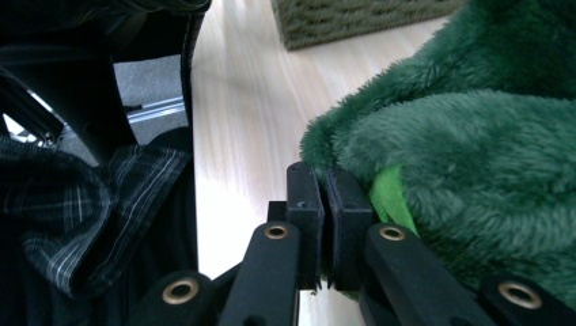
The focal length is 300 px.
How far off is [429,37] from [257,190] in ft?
0.637

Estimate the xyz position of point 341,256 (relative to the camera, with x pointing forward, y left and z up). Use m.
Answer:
(0.075, -0.014, -0.024)

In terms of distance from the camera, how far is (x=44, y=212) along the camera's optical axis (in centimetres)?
23.9

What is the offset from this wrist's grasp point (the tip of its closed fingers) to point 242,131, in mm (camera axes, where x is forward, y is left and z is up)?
(102, 41, 29)

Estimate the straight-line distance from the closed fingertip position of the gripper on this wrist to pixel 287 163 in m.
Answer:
0.081

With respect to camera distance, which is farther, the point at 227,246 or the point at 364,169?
the point at 227,246

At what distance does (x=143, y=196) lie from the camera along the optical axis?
0.255 m

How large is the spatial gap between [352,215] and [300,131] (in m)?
0.138

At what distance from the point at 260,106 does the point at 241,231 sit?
10.0 cm

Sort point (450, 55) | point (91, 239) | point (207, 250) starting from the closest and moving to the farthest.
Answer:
1. point (450, 55)
2. point (207, 250)
3. point (91, 239)

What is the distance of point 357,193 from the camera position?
0.081 meters

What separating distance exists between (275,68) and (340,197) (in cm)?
19.4

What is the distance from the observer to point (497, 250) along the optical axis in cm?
7.2

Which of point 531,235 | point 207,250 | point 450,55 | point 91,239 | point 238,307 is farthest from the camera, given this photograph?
point 91,239

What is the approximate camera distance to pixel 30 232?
0.228 meters

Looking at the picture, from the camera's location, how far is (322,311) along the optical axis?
141 millimetres

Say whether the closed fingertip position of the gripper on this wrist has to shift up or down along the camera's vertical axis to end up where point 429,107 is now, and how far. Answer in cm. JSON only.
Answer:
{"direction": "up", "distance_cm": 2.2}

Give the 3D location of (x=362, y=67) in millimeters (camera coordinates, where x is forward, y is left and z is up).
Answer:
(235, -59, 76)

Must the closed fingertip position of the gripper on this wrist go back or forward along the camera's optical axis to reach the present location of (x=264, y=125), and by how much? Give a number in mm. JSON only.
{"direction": "forward", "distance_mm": 102}

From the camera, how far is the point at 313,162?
101 mm

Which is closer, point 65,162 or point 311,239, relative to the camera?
point 311,239

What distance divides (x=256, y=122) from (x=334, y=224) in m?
0.152

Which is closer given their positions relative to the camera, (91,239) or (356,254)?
(356,254)

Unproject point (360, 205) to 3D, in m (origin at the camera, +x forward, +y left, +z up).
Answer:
(0.075, -0.019, -0.011)

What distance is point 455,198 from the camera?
0.075 metres

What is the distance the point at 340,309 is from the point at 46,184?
255mm

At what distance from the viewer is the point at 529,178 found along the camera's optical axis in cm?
7.1
